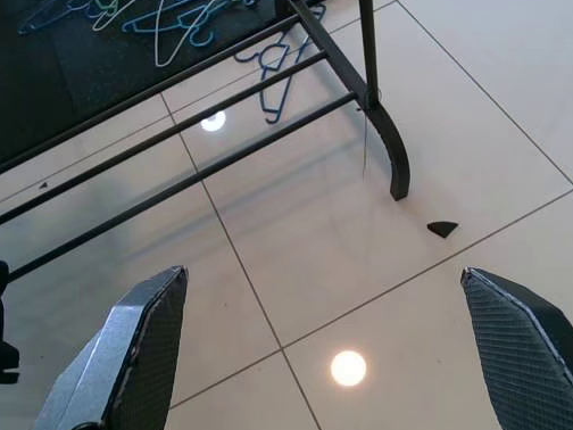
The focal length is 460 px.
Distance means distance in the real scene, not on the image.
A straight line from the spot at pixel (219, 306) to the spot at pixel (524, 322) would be 0.708 m long.
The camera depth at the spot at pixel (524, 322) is 0.084 m.
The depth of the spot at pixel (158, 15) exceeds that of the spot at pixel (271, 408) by 0.443 m.
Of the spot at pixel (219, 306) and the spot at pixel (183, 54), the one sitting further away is the spot at pixel (183, 54).
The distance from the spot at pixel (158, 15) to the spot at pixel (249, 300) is 0.759 m.
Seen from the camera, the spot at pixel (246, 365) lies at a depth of 0.711 m.
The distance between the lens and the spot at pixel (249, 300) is 0.760 m.
